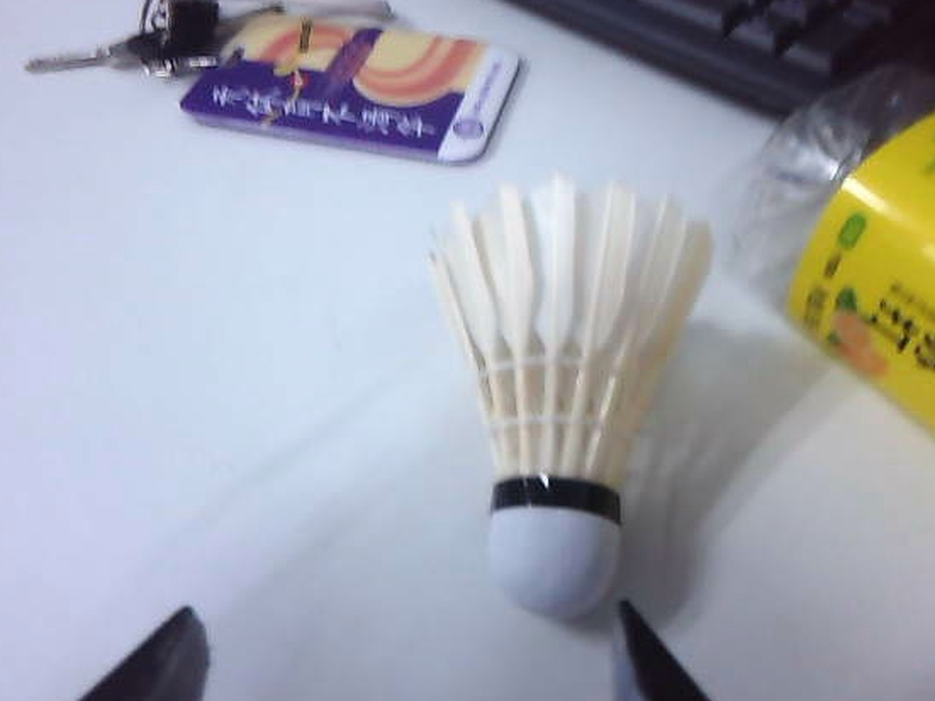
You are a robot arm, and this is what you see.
Would you say the shuttlecock at pixel column 569, row 289 is less than 0.039 m from the gripper's fingertips?

No.

Say whether the keyboard at pixel column 769, row 5 is less than 0.5 m from the pincer tips.

Yes.

After a 0.056 m push forward along its pointing axis, is the end effector still shy of the yellow label at pixel column 905, row 286?

Yes.

How far left or right should I steer the arm to line up with the yellow label at pixel column 905, row 286, in meters?

0.094 m to the right.

